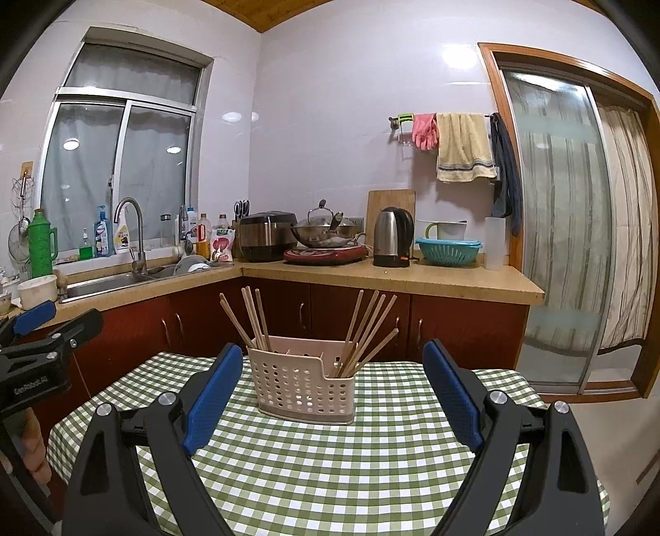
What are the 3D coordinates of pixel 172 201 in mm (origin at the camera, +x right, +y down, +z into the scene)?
(-1084, -522, 1415)

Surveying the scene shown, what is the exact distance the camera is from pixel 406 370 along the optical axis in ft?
1.914

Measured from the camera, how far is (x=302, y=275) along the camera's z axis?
3.000ft

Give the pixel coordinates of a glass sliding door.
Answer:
[569, 231]

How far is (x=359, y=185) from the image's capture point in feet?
4.421

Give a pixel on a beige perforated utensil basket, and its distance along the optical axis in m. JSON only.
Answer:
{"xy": [305, 384], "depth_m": 0.394}

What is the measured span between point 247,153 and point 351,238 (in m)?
1.206

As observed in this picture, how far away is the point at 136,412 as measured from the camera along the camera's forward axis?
6.2cm

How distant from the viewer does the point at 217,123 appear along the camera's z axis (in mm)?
1414

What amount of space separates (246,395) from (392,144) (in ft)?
4.343

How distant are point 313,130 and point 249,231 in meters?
0.813

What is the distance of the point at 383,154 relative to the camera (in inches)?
48.98

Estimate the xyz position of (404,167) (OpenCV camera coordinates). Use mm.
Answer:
(382, -582, 1206)

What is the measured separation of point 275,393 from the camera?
1.354 feet

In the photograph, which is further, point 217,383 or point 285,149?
point 285,149

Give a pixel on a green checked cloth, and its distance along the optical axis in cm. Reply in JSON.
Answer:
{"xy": [363, 462], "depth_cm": 31.3}

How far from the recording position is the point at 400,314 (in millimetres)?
768

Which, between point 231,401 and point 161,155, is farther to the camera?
point 161,155

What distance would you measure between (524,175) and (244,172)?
1.854 metres

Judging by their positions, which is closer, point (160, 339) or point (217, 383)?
point (217, 383)
